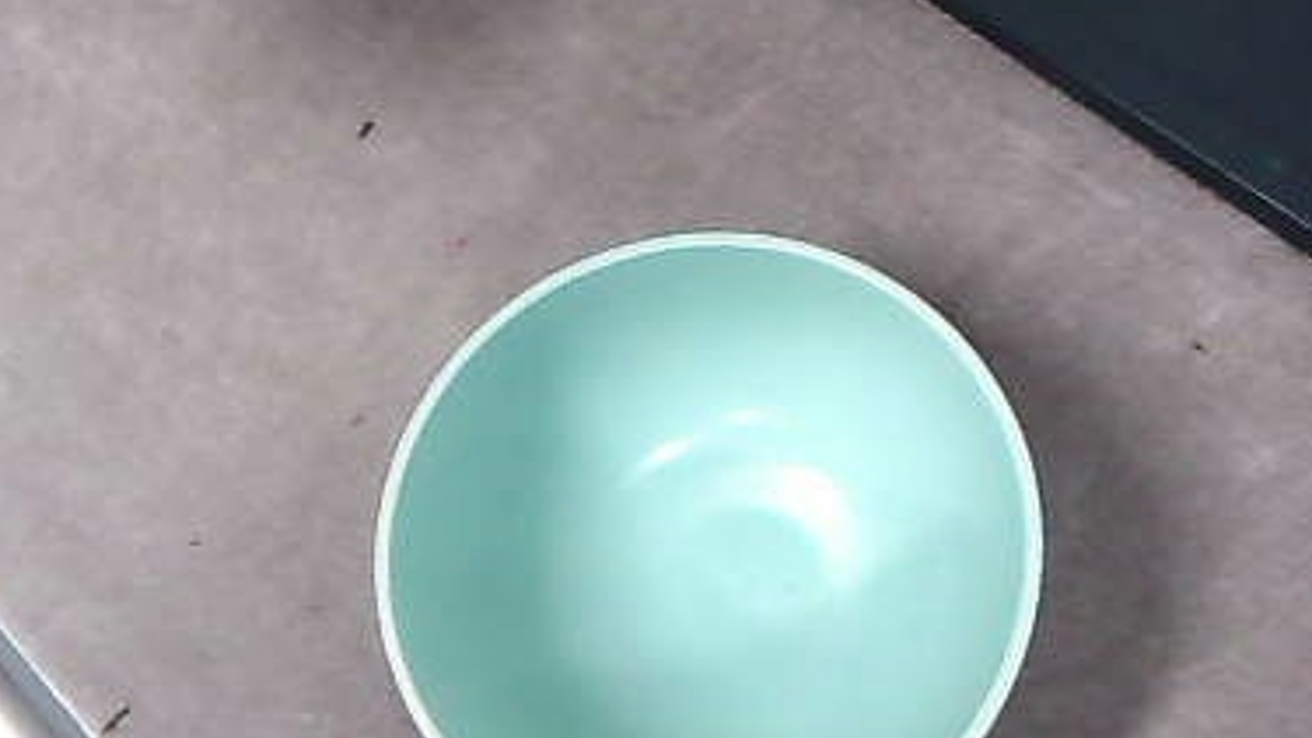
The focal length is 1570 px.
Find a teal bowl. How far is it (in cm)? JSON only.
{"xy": [711, 547], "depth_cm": 32.9}
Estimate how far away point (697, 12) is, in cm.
37.5
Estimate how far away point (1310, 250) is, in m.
0.31
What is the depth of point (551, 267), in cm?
36.9
